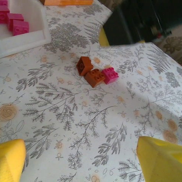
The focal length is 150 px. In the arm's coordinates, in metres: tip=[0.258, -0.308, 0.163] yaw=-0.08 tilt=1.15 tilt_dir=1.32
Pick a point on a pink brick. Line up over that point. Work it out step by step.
Pink brick: pixel (110, 74)
Spot straight below the gripper: (45, 178)
Gap right in the image ≈ 0.114 m
Gap up in the image ≈ 0.204 m
Image right, in the arm's axes = (cos(yaw), sin(yaw)) = (cos(-0.08), sin(-0.08)) = (0.997, -0.080)
Image up, in the arm's axes = (-sin(yaw), cos(yaw)) = (0.080, 0.997)
Move = gap right × image right + gap up × image up = 0.114 × (0.997, -0.080) + 0.204 × (0.080, 0.997) = (0.130, 0.194) m
Target = tip + move = (0.258, -0.308) + (0.130, 0.194) = (0.388, -0.114) m
Distance to move = √(0.130² + 0.194²) = 0.234 m
Lined up already (within 0.02 m)? 0.234 ≥ 0.02, so no
